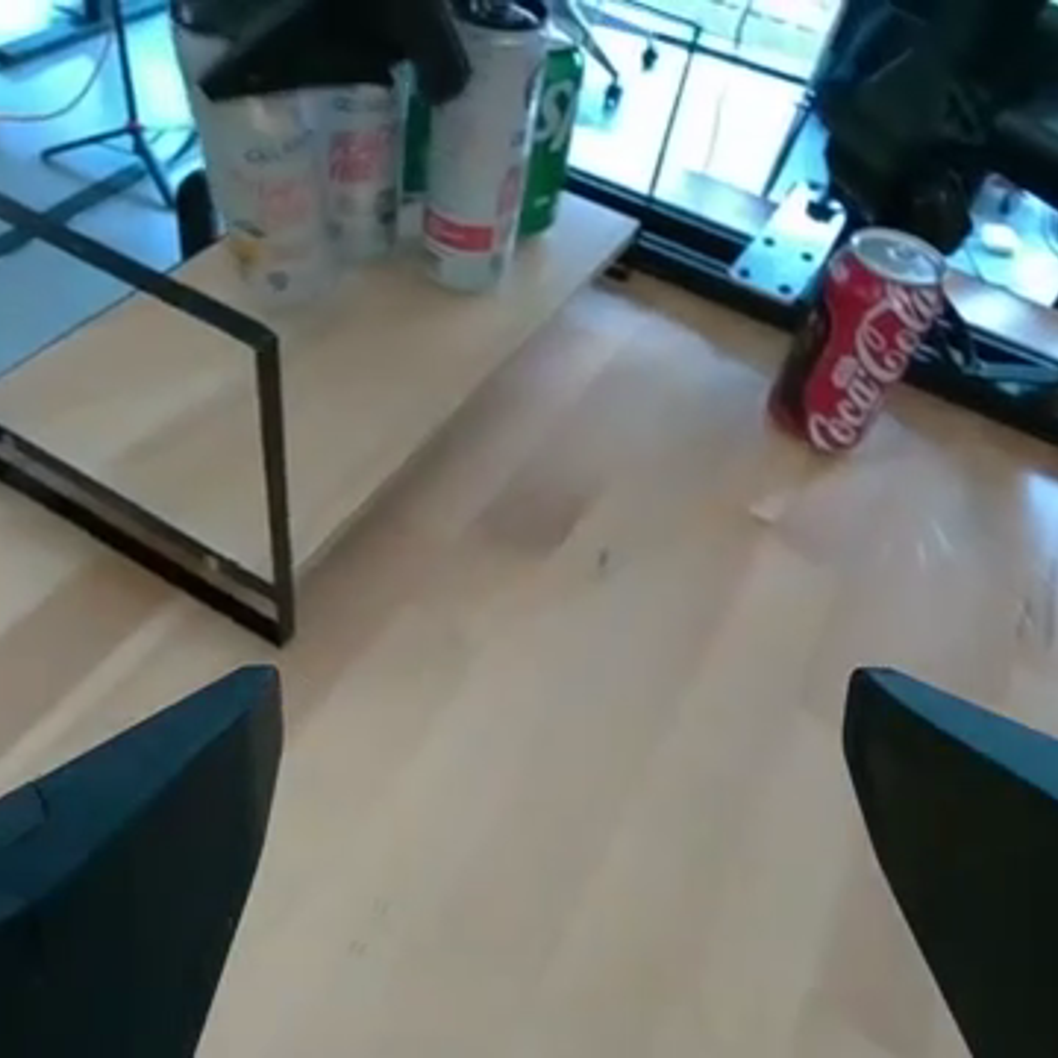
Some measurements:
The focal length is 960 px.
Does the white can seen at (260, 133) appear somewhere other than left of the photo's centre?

no

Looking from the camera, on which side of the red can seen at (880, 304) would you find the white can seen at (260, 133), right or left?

left

